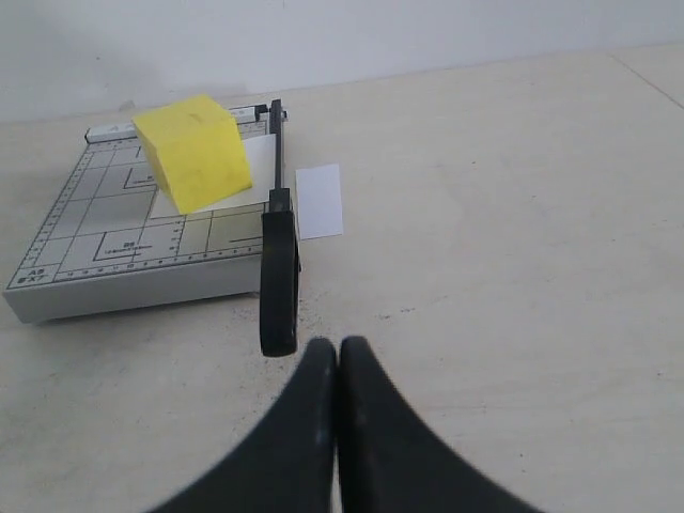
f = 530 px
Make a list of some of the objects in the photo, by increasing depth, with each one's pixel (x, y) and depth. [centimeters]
- yellow cube: [195, 151], 37.5 cm
- white paper card: [261, 150], 46.1 cm
- white paper card: [317, 189], 47.0 cm

